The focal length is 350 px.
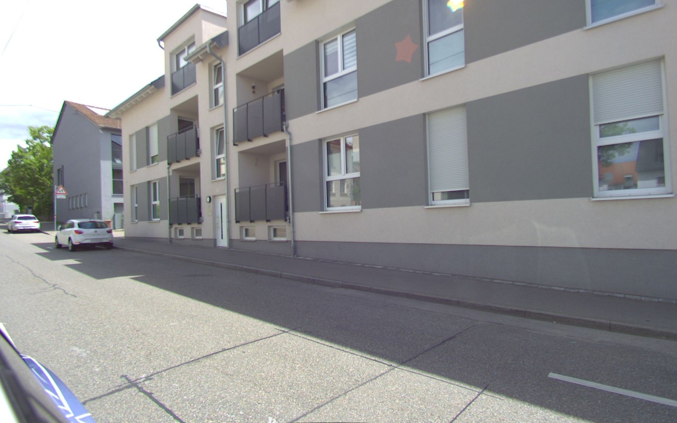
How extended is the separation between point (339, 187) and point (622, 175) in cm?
632

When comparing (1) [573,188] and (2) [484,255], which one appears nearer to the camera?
(1) [573,188]

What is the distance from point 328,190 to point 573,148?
244 inches

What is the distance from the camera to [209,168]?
14585 millimetres

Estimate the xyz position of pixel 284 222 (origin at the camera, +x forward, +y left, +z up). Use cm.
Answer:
(1147, 161, -40)

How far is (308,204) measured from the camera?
1071 centimetres

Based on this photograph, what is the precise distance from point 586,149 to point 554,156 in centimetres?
48

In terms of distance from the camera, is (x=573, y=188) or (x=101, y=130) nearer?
(x=573, y=188)

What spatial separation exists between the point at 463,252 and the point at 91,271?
10.3m

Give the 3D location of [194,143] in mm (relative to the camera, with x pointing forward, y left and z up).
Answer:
(15281, 6030, 2806)

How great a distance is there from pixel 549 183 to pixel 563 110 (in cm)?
128

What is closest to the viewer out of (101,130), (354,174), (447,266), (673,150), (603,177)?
(673,150)

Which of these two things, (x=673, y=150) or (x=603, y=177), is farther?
(x=603, y=177)

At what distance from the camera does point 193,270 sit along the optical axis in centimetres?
1044

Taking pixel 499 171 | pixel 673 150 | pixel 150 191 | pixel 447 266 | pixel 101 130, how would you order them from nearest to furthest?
pixel 673 150, pixel 499 171, pixel 447 266, pixel 150 191, pixel 101 130

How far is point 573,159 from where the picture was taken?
246 inches

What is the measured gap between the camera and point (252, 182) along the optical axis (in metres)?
13.7

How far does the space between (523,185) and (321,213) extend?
5.29m

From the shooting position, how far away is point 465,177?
7676 mm

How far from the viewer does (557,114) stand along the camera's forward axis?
6364 millimetres

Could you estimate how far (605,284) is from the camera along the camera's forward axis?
5.93 m

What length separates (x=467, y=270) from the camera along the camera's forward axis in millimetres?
7479

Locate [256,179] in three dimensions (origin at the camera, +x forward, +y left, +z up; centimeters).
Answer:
(1383, 301, 116)
